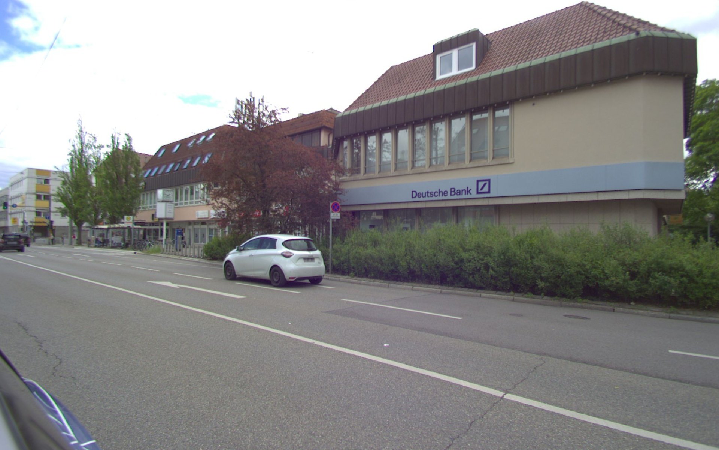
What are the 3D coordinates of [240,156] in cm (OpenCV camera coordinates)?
(-573, -330, 1887)

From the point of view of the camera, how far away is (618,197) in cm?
1302

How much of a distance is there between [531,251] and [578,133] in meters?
7.03

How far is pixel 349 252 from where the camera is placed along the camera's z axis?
532 inches

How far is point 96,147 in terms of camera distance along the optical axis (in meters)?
48.9

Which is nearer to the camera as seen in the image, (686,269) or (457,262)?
(686,269)

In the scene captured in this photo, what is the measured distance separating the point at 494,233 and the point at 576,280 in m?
4.23

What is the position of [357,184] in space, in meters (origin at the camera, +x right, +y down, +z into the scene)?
(0.19, -2.11, 20.76)

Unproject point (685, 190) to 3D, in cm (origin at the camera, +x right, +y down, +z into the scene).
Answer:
(1116, -108, 1259)

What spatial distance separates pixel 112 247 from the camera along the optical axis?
4374 centimetres

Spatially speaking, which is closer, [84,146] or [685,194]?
[685,194]

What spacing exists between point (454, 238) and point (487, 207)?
637 centimetres

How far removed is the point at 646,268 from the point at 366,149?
49.7 ft

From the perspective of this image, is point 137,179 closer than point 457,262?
No

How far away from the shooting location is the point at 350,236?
14909 millimetres

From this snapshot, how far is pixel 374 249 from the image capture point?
13798 mm

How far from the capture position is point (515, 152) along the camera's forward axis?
50.1 ft

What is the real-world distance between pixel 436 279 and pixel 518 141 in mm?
6956

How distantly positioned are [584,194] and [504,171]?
308 cm

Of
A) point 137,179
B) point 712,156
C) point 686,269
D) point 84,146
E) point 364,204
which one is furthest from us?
point 84,146

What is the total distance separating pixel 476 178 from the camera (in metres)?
16.2

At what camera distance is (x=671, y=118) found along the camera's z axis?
1268cm

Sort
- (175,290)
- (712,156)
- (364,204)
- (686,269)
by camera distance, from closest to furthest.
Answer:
(686,269), (175,290), (364,204), (712,156)
